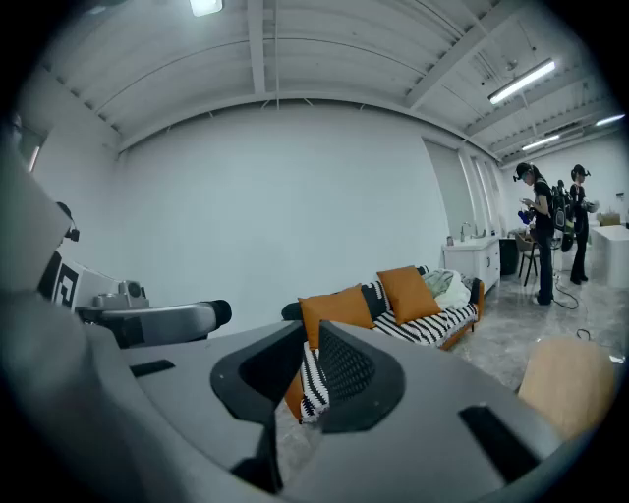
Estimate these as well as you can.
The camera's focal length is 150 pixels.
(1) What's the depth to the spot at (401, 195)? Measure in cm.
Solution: 147 cm
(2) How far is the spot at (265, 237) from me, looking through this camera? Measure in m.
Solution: 1.22 m
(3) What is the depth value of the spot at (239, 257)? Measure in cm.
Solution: 117 cm
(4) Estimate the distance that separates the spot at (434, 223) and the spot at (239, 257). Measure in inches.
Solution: 87 in
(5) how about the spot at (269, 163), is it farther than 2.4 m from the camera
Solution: No
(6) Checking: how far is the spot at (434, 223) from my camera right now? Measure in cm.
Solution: 155 cm
